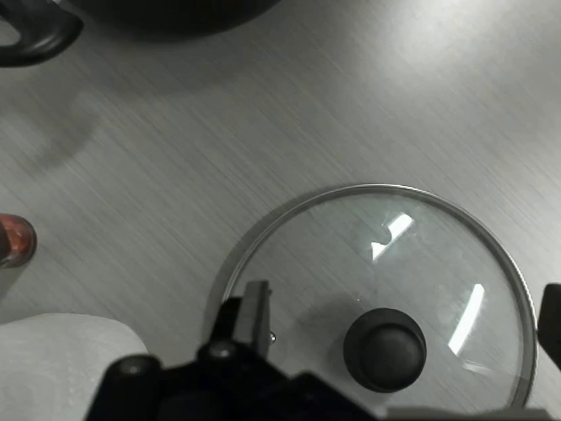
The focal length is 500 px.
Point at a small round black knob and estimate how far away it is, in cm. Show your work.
Pixel: (385, 340)
Endpoints: (385, 308), (385, 392)
Span in pixels = 392 - 308 = 84 px
True span ≈ 5.7 cm
Depth = focal length · true span / span in pixels = 500 · 5.7 / 84 = 33.9 cm
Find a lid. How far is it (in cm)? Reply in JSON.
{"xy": [403, 318], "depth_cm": 34.9}
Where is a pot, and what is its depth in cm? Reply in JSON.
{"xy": [48, 28], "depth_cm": 28.5}
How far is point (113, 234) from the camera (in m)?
0.38
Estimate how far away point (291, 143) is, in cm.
39.1
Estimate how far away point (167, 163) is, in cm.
38.7
